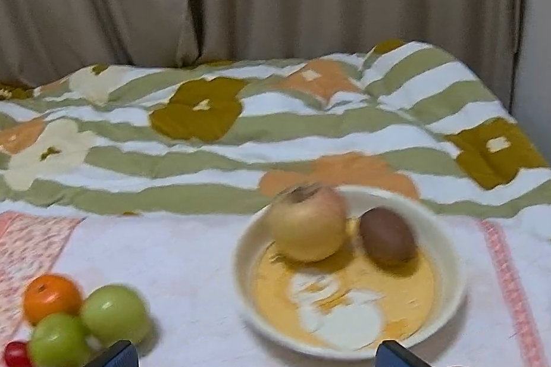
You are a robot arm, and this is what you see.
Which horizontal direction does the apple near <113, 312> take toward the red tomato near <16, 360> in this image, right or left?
left
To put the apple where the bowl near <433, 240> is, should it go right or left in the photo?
right
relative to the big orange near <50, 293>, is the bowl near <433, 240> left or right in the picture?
right
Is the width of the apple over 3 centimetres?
yes
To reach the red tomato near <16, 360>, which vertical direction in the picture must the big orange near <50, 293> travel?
down
